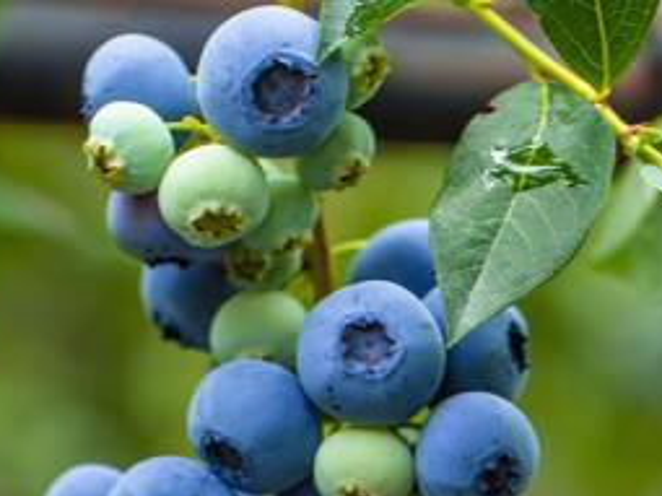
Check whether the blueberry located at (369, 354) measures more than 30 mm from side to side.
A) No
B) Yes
A

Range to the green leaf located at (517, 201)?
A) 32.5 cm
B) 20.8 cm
A

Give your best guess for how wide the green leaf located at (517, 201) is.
1.6 cm

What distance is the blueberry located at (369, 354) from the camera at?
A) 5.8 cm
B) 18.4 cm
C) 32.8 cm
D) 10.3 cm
C

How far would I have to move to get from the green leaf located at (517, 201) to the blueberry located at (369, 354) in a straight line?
2.2 cm

